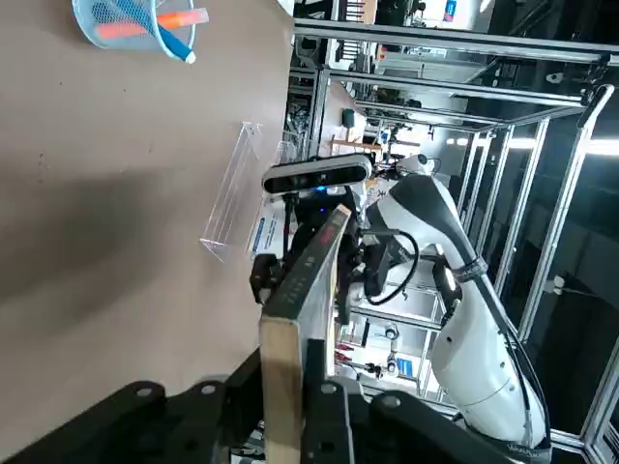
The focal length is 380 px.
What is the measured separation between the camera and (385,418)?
0.311ft

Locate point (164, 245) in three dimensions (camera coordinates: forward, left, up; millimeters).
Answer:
(670, 262, -14)

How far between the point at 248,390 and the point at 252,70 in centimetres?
91.5

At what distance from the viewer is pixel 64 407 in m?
0.498

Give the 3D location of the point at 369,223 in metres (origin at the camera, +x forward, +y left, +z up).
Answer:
(0.556, -0.087, 0.020)

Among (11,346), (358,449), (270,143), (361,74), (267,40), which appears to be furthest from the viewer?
(361,74)

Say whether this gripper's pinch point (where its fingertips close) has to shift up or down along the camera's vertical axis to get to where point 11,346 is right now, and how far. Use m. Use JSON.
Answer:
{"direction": "down", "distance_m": 0.068}

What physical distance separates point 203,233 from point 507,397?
0.629 metres

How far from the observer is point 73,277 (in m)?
0.474

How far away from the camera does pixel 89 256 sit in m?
0.494

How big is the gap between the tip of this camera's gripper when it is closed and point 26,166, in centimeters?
38.7

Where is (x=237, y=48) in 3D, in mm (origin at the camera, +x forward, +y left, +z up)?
(799, 158, 405)

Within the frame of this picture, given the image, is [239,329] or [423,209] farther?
[239,329]

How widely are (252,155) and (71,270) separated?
0.612 metres

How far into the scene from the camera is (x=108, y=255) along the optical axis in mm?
531

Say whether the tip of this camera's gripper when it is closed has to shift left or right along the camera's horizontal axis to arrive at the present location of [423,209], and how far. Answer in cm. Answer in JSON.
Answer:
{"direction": "right", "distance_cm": 16.9}

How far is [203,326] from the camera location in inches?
35.23

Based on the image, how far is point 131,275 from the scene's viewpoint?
58.8cm

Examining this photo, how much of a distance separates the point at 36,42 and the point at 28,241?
0.670 feet

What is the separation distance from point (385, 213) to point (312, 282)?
0.433m

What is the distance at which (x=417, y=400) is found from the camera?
10.5cm

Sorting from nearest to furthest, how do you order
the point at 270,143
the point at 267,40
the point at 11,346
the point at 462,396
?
the point at 11,346 → the point at 462,396 → the point at 267,40 → the point at 270,143

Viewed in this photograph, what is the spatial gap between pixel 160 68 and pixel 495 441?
74.9cm

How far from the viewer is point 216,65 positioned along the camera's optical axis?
725 mm

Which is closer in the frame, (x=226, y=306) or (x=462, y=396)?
(x=462, y=396)

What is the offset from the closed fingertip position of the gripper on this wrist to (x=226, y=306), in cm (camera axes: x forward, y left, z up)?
(86.8, 22.2, -13.9)

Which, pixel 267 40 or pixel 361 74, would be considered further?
pixel 361 74
